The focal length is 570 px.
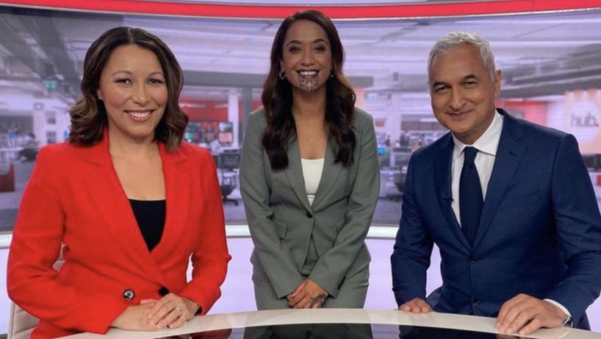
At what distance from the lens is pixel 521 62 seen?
263 inches

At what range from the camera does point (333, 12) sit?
18.0 ft

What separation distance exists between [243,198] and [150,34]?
2.75 ft

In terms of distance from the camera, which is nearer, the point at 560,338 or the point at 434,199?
the point at 560,338

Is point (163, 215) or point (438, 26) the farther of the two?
point (438, 26)

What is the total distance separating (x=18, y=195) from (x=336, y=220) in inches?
234

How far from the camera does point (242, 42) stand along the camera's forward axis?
6564 millimetres

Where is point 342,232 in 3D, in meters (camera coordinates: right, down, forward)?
(0.16, 0.25, 2.26)

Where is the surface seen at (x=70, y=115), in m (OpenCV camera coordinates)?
(-0.70, -0.17, 1.77)

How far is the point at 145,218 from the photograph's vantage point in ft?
5.57

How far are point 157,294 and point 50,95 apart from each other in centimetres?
579

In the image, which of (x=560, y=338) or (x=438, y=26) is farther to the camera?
(x=438, y=26)

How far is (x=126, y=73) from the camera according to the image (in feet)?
5.67

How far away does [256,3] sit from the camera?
18.3 ft

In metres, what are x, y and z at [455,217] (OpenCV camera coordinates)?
(0.50, 0.15, 1.83)

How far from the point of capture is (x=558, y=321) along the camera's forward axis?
1.45 meters

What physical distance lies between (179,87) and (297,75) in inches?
20.8

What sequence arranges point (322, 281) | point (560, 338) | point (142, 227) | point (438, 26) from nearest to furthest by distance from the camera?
point (560, 338) → point (142, 227) → point (322, 281) → point (438, 26)

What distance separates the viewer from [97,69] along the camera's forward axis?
174 cm

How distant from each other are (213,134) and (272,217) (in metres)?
4.82

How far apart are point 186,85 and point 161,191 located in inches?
206

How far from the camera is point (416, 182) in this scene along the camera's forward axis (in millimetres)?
1978

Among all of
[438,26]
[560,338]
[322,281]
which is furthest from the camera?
[438,26]
